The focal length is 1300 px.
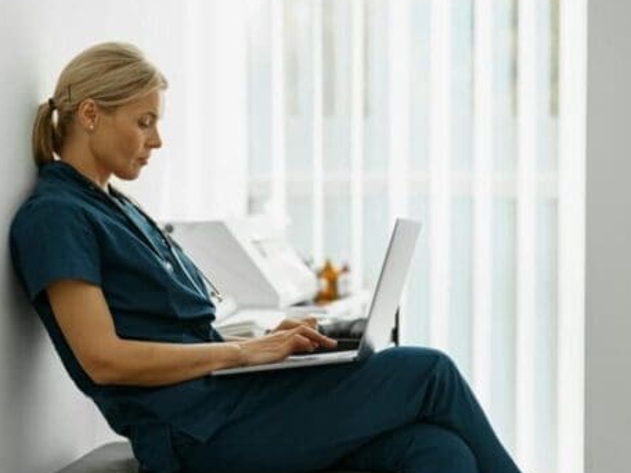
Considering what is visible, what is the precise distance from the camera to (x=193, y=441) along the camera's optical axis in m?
2.33

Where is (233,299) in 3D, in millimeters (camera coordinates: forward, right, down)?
(3304, -210, 161)

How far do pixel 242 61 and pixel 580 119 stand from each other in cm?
109

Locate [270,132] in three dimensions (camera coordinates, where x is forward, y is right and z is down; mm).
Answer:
(4173, -145, -336)

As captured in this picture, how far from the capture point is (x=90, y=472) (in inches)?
94.7

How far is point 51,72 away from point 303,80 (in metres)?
1.67

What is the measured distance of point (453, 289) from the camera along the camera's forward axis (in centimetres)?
401

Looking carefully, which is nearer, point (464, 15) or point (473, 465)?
point (473, 465)

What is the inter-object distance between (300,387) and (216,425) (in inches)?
6.7

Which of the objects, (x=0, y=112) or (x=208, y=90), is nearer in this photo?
(x=0, y=112)

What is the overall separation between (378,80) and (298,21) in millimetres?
325

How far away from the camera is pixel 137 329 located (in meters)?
2.34

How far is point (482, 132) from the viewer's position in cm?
391

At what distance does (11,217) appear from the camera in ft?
7.56

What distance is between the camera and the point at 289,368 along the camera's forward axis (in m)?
2.38

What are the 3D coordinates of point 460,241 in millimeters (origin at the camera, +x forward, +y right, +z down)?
(3994, 443, 15)

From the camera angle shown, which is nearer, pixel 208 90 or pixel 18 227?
pixel 18 227

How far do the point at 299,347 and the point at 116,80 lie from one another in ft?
1.98

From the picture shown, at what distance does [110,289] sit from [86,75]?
0.41m

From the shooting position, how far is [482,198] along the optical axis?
154 inches

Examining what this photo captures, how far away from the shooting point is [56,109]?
2.44m
